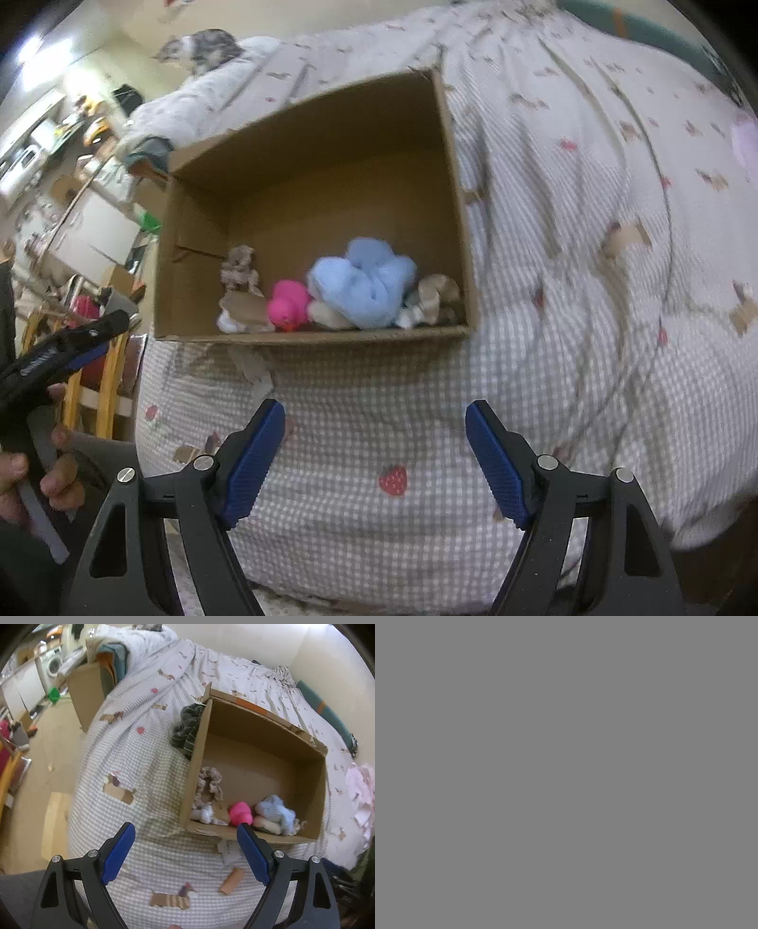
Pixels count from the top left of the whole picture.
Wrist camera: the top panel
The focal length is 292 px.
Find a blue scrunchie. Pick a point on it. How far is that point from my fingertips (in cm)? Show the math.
Where the fingertips would meet: at (379, 409), depth ~ 12.9 cm
Blue scrunchie: at (368, 284), depth ~ 19.7 cm
Forward = object depth - fingertip depth = 19.7 - 12.9 = 6.8 cm
Right of the fingertips ~ -0.7 cm
Down from the fingertips ~ -6.6 cm
Distance = sqrt(forward**2 + right**2 + down**2) = sqrt(6.8**2 + (-0.7)**2 + (-6.6)**2) = 9.5 cm
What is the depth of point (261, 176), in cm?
27.6
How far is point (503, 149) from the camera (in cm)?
26.1
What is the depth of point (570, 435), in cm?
14.7
